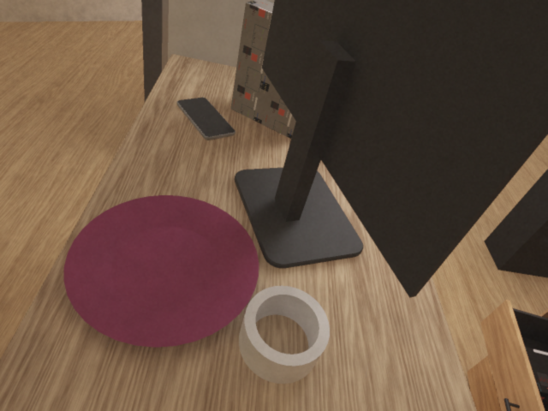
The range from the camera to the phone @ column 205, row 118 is 31.2 inches.
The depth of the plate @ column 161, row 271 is 20.2 inches.
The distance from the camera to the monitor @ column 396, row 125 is 15.5 inches.
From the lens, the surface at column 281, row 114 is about 31.3 inches away.
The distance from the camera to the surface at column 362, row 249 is 24.1 inches.
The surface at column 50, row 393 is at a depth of 15.3 inches.
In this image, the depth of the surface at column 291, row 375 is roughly 16.9 inches.
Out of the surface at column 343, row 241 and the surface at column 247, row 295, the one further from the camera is the surface at column 343, row 241.
